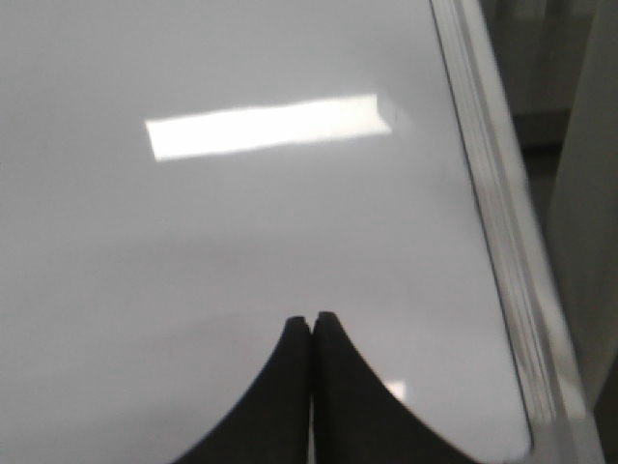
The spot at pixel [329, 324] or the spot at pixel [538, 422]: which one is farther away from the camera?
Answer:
spot at pixel [538, 422]
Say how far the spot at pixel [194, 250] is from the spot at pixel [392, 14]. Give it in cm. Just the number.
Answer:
13.3
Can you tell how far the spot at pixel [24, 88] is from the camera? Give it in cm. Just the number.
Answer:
18.5
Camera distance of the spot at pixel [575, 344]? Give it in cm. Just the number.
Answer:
17.6
